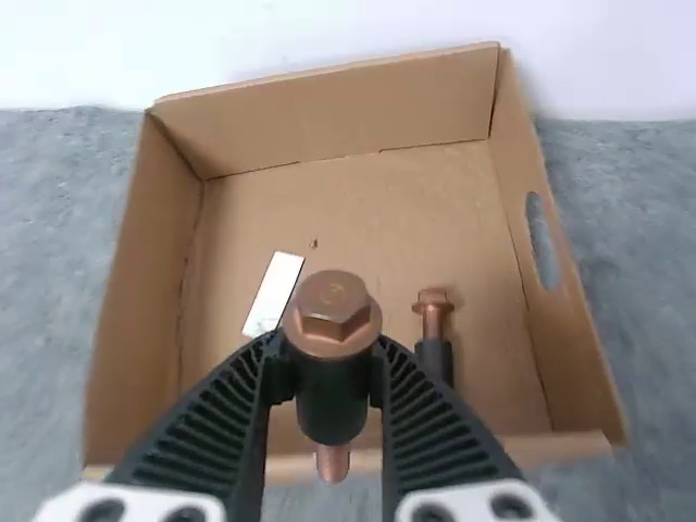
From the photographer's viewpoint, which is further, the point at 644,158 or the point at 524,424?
the point at 644,158

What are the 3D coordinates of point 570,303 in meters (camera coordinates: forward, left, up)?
(0.201, -0.092, -0.020)

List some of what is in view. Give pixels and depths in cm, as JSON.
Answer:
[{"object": "white slip", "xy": [272, 293], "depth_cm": 27.3}, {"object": "open box", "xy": [325, 110], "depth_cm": 28.1}]

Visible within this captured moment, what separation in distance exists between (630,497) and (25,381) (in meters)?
0.30

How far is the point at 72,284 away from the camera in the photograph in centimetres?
29.1

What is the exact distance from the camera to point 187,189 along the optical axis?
29.4 cm

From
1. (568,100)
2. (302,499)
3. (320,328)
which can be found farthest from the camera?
(568,100)

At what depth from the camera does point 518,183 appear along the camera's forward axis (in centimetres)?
25.2

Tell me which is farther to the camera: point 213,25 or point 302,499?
point 213,25

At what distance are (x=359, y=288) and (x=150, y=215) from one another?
170 millimetres

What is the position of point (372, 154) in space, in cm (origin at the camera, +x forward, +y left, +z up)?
(30.5, -1.8, 6.2)

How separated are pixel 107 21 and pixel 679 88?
0.33 meters

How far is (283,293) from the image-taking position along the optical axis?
272mm

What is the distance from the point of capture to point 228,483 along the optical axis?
8.2 centimetres

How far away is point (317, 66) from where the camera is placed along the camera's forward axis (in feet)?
0.98

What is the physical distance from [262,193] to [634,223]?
0.21 metres

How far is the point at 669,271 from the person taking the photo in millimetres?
248

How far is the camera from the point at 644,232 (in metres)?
0.26
